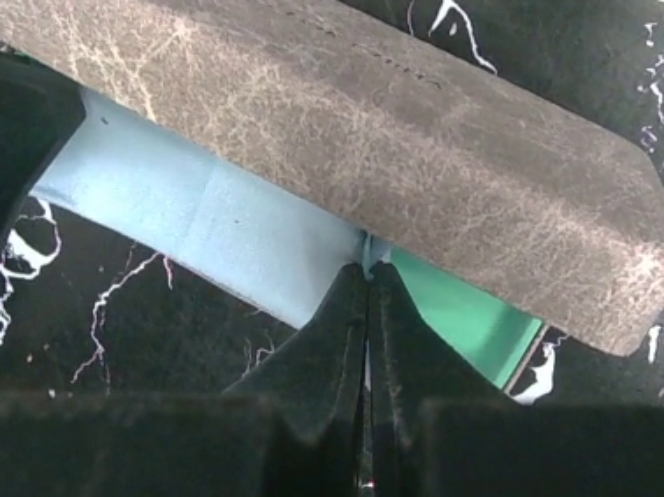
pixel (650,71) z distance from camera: 156 mm
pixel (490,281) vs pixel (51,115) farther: pixel (51,115)
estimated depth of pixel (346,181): 99 mm
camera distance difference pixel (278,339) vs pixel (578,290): 120 mm
